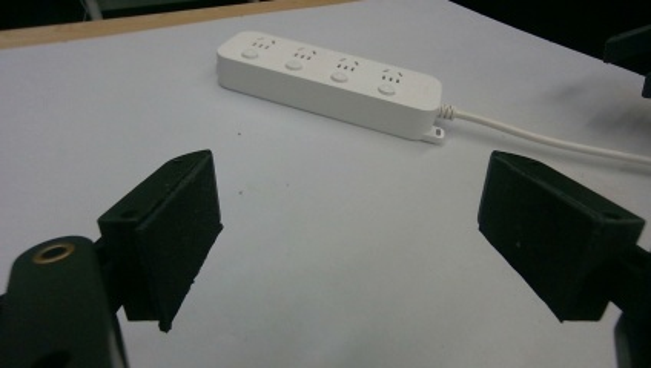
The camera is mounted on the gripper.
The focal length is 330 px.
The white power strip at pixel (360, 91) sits 27.5 centimeters from the camera.
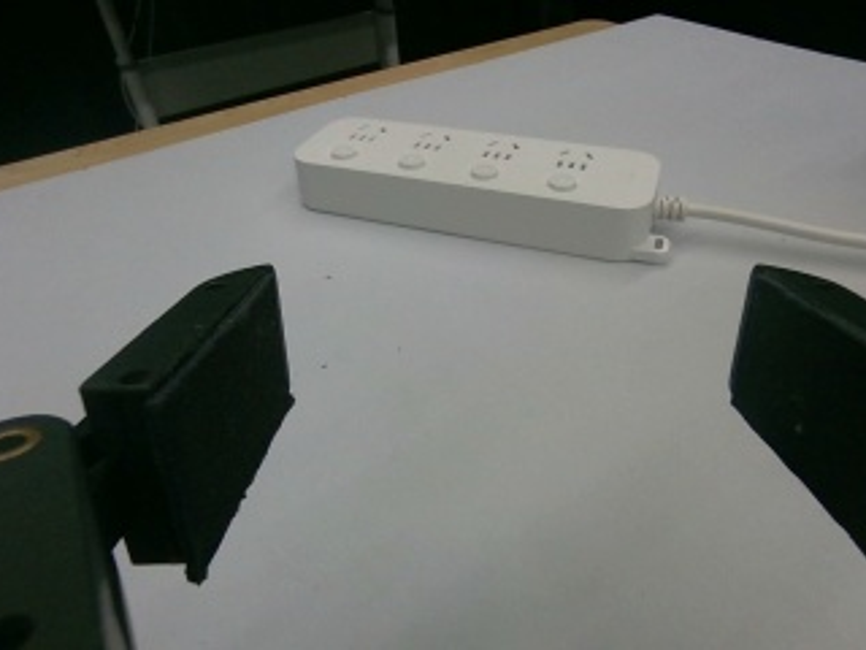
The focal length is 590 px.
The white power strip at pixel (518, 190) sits 29.6 centimeters from the camera.
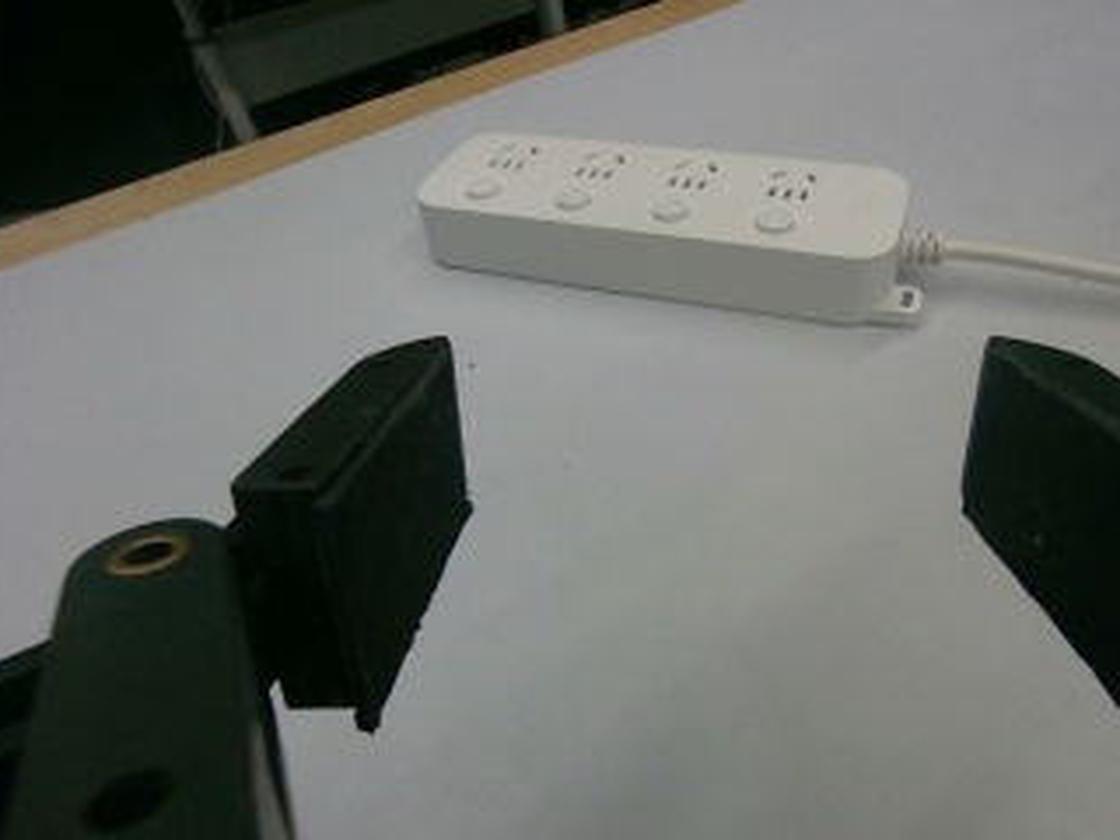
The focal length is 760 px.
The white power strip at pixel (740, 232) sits 28.6 centimeters from the camera.
